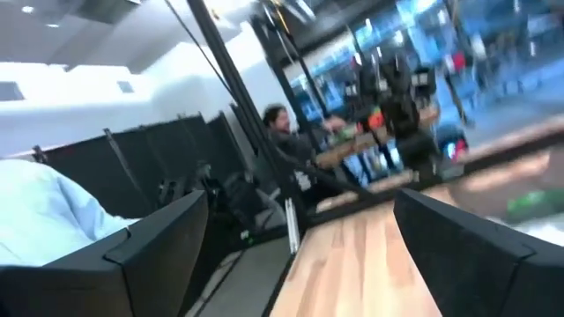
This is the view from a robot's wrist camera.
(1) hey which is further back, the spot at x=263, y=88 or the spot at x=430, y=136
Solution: spot at x=263, y=88
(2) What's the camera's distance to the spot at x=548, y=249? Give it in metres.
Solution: 0.06
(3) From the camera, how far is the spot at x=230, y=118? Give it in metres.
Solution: 2.75
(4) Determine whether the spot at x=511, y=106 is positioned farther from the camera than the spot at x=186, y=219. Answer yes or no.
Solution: Yes
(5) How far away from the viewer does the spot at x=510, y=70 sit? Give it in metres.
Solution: 3.24
